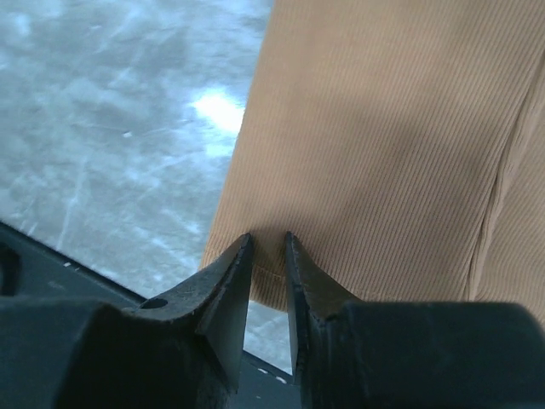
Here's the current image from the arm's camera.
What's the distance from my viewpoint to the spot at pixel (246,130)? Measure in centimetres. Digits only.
13.8
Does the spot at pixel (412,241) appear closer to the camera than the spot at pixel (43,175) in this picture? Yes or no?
yes
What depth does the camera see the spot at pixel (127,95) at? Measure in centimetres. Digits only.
14.2
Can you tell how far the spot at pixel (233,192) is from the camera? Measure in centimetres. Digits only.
14.8
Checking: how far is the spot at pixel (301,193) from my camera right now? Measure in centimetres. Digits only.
14.0
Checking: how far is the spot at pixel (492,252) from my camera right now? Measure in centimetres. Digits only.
12.7
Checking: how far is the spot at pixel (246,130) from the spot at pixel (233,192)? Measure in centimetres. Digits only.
2.8
